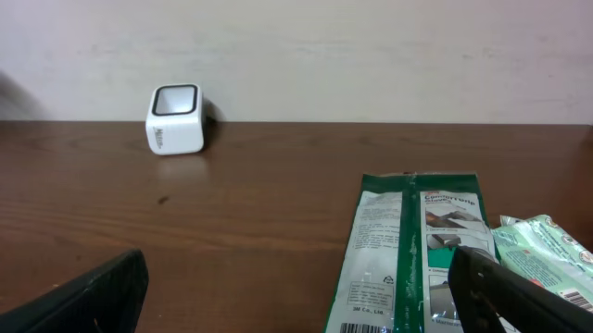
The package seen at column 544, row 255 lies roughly 30.2 centimeters from the fingertips.
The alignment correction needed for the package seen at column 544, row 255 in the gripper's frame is 23.4 centimeters right and 12.2 centimeters down.
